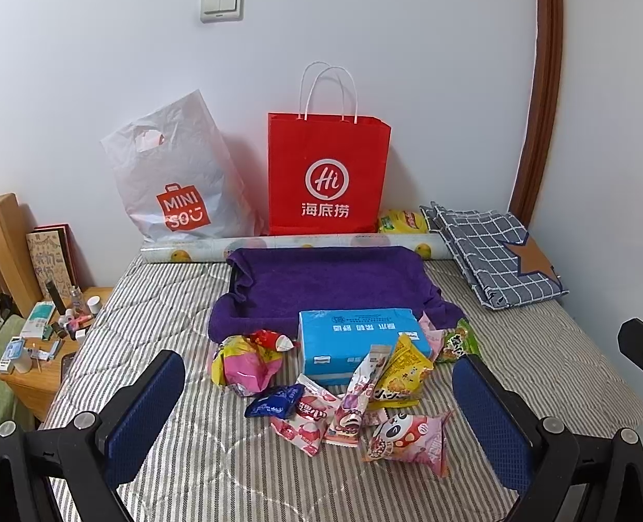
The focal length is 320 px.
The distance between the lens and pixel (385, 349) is 0.301 m.
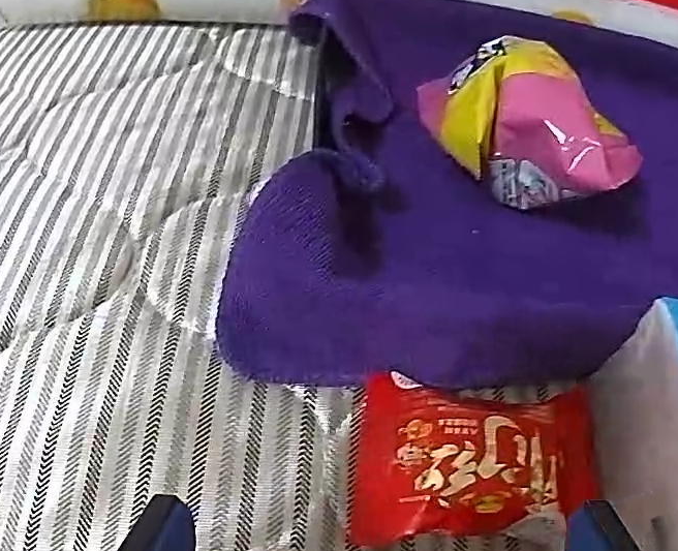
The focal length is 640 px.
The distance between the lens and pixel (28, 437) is 0.179 m.
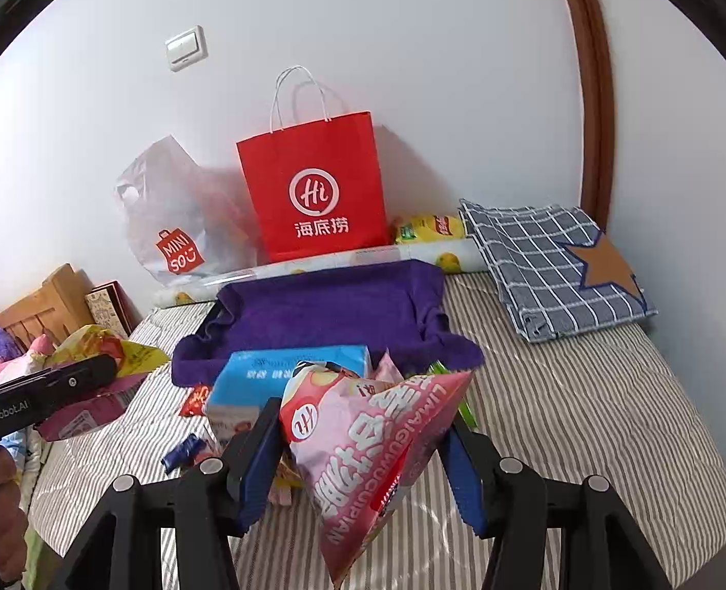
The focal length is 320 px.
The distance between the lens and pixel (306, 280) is 0.518 m.
